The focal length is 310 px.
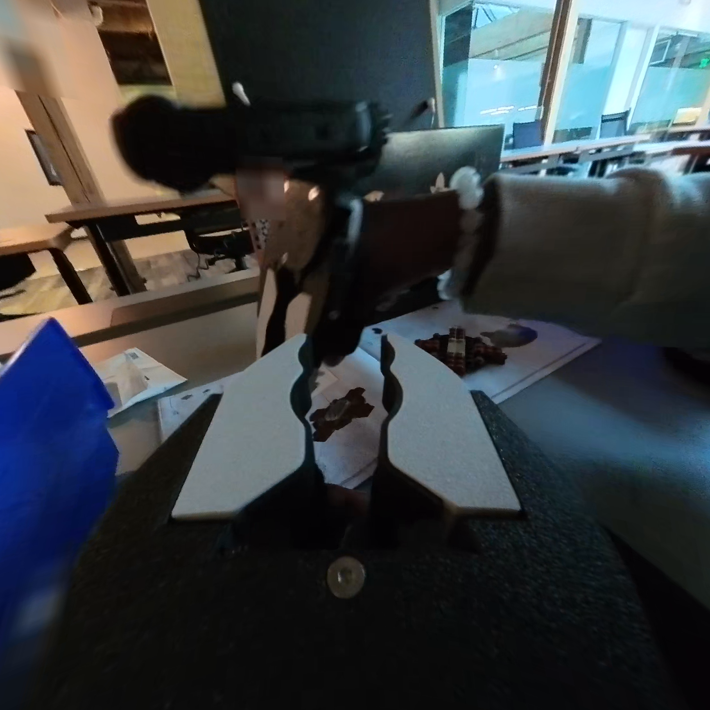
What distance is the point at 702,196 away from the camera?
14.3 cm

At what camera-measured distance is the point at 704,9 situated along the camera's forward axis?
166.75 inches

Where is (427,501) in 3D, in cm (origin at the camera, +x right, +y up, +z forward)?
(1.5, -3.0, 6.6)

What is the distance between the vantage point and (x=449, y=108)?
4.279m

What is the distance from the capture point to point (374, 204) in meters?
0.182

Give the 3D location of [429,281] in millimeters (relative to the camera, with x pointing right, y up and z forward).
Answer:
(96, 95, 407)

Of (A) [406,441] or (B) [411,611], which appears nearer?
(B) [411,611]

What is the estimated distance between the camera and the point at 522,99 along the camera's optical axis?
4083mm

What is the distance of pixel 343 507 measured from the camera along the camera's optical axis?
181 mm

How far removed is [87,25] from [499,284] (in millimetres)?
5526

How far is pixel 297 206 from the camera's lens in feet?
0.571

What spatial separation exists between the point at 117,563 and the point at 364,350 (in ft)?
0.925

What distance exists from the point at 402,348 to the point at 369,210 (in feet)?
0.345

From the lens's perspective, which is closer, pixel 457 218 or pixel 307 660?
pixel 307 660

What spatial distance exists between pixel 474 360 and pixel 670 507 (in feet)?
0.497

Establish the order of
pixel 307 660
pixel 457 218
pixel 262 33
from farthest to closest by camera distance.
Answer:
pixel 262 33 > pixel 457 218 > pixel 307 660

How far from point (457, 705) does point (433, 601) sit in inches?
0.42

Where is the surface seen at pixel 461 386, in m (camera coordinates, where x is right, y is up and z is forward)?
(0.032, -0.009, 0.096)

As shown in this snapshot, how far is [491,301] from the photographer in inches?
7.43

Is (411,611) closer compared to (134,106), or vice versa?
(411,611)

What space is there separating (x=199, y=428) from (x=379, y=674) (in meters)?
0.064

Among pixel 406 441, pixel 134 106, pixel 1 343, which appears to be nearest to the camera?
pixel 406 441

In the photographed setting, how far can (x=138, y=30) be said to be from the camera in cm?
396.9
